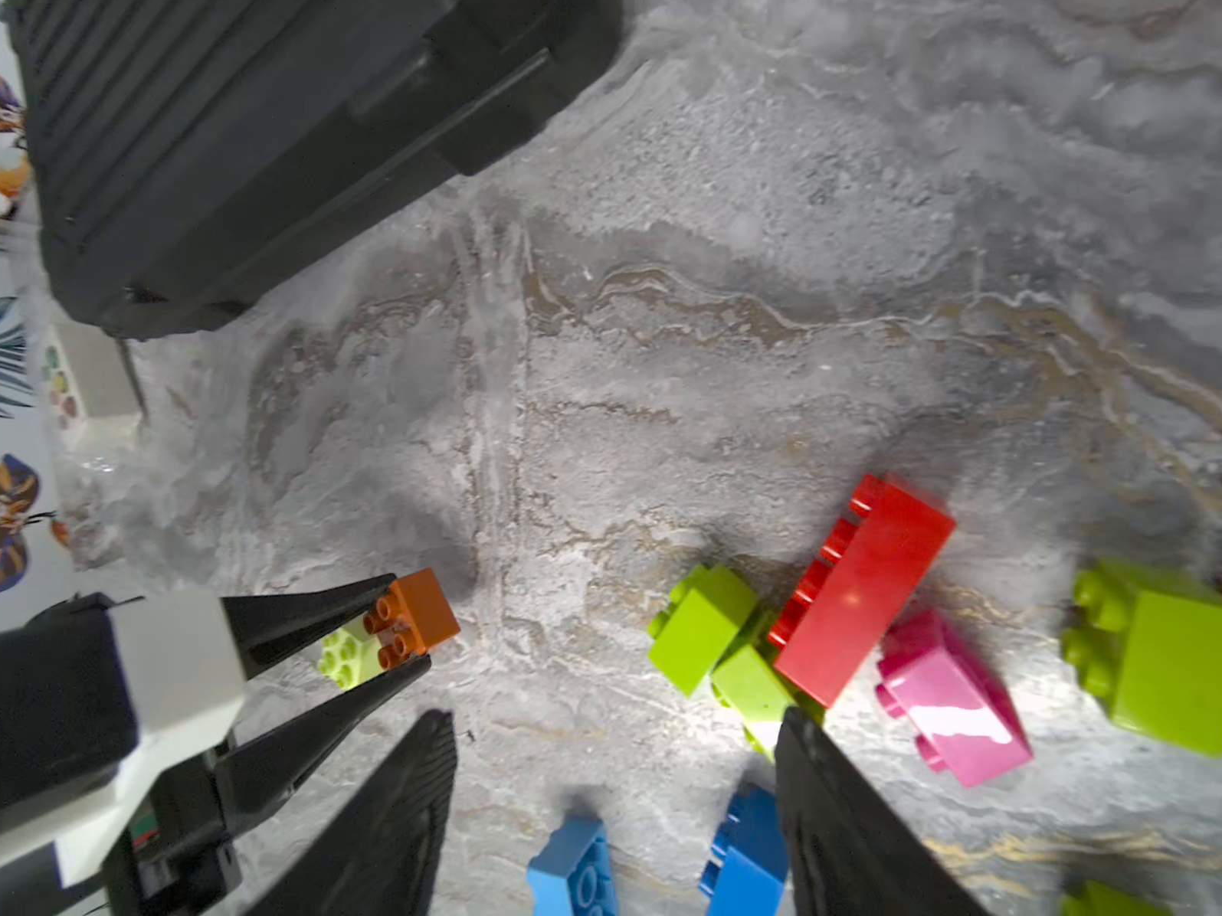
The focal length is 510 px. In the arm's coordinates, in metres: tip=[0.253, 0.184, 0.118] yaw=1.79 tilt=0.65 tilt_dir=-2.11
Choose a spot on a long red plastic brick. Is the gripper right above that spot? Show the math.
Long red plastic brick: pixel (859, 584)
Where the gripper would land: (748, 600)
Gap right in the image ~ 0.036 m
Gap up in the image ~ 0.014 m
Image right, in the arm's axes = (cos(yaw), sin(yaw)) = (cos(1.79), sin(1.79)) = (-0.217, 0.976)
Image up, in the arm's axes = (-sin(yaw), cos(yaw)) = (-0.976, -0.217)
Move = gap right * image right + gap up * image up = 0.036 * (-0.217, 0.976) + 0.014 * (-0.976, -0.217) = (-0.021, 0.032) m
Target = tip + move = (0.253, 0.184) + (-0.021, 0.032) = (0.232, 0.216) m
Distance to move = sqrt((-0.021)**2 + 0.032**2) = 0.038 m
Lined up (within 0.02 m)? 0.038 >= 0.02, so no
